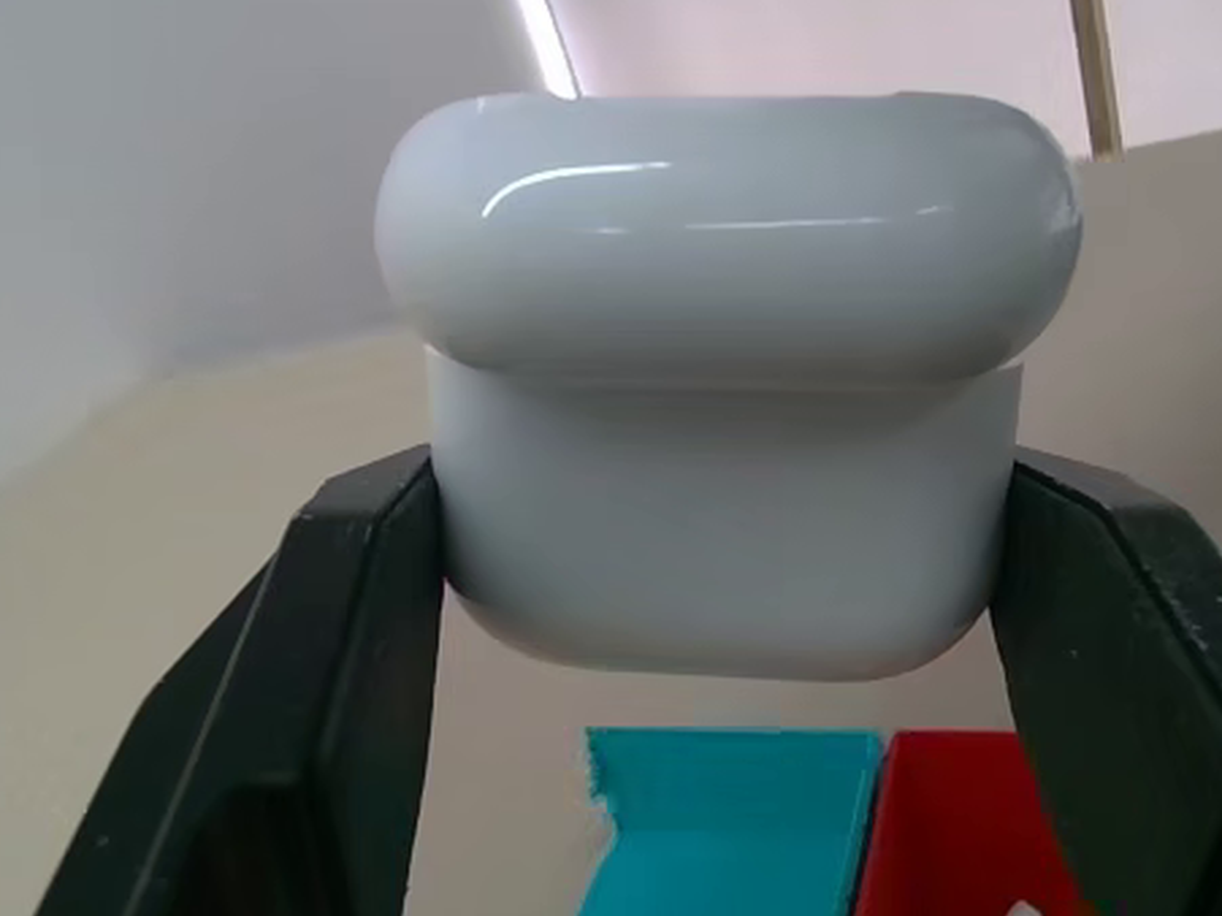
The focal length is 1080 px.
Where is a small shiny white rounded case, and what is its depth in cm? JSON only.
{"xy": [724, 326], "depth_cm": 7.4}
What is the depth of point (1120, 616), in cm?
7.1
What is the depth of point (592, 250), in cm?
7.4
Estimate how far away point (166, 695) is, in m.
0.065
